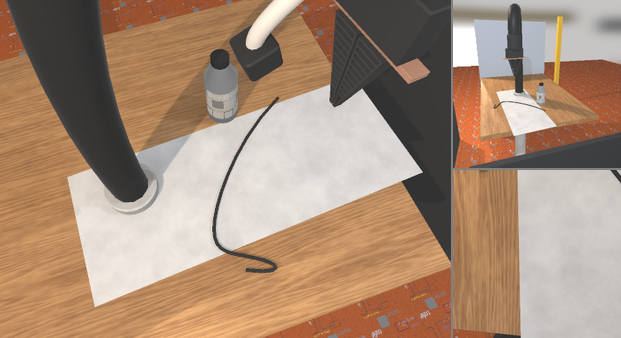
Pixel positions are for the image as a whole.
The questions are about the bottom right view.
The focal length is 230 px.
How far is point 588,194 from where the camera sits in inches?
11.78

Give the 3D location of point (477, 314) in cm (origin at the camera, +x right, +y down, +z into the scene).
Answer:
(-9.5, 9.8, 38.9)

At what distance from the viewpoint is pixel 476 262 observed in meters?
0.359

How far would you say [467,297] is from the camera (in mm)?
382

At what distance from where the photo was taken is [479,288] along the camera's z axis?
14.68 inches

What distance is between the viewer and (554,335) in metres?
0.380

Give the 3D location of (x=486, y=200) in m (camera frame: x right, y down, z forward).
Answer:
(-0.069, -0.075, 0.326)

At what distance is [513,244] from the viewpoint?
1.116 feet

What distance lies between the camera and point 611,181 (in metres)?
0.289

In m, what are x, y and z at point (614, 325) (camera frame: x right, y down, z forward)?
(0.127, 0.117, 0.357)

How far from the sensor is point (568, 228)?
31.9 cm

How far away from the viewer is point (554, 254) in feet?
1.097
